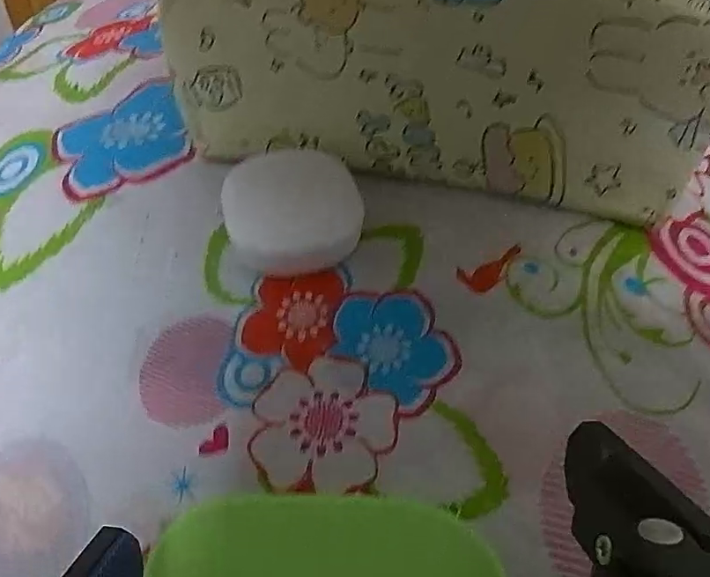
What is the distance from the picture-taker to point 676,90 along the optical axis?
0.485 feet

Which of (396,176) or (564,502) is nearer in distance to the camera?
(564,502)

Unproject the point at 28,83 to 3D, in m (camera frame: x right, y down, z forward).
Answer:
(-0.211, -0.144, 0.291)

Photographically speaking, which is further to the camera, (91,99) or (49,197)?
(91,99)

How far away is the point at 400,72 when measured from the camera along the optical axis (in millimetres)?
168

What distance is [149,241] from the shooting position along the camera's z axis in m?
0.192

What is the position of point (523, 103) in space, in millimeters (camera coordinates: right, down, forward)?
(55, -63, 168)

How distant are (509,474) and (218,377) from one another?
0.291ft

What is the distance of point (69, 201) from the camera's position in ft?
0.688

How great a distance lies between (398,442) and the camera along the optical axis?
0.468ft

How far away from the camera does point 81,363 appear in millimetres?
159

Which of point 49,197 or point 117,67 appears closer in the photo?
point 49,197

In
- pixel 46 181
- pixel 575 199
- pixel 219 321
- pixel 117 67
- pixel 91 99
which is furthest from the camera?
pixel 117 67

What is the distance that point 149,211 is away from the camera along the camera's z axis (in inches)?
7.97

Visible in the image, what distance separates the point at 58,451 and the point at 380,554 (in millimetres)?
99

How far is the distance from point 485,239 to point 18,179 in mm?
216

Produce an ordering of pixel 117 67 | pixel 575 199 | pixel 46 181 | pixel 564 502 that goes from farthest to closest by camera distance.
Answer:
pixel 117 67 → pixel 46 181 → pixel 575 199 → pixel 564 502

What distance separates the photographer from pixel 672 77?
0.145m

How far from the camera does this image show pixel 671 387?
15.6 cm

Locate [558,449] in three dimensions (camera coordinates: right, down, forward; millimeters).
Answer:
(58, 45, 142)

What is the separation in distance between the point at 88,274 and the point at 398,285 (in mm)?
112

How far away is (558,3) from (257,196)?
0.115m

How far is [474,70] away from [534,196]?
0.060 meters
